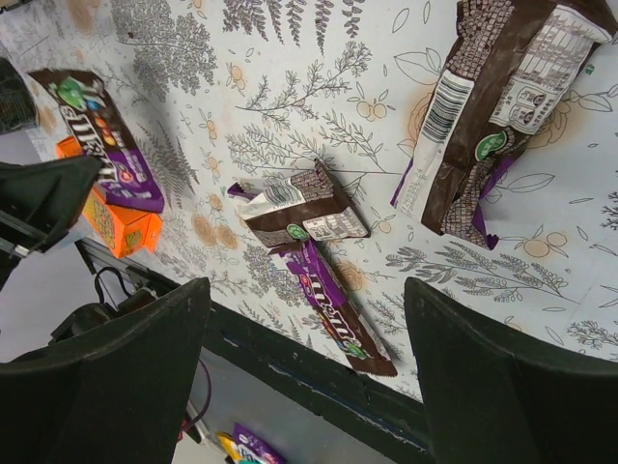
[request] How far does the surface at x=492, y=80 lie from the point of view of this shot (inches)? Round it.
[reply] 6 in
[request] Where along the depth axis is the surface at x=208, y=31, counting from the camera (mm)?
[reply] 264 mm
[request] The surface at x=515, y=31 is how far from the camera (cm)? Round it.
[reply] 14 cm
